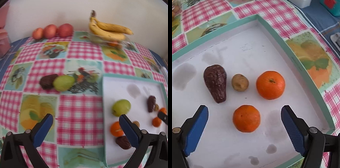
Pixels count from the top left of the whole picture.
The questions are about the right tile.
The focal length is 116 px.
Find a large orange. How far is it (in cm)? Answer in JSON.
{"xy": [270, 84], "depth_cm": 13.4}
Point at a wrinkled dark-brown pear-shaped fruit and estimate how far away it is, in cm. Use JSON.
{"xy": [216, 82], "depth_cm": 14.8}
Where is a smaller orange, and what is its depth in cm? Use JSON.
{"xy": [246, 118], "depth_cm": 12.4}
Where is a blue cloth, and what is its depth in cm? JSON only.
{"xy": [324, 20], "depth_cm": 20.1}
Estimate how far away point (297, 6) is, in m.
0.224
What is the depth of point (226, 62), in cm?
18.4
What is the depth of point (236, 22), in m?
0.180
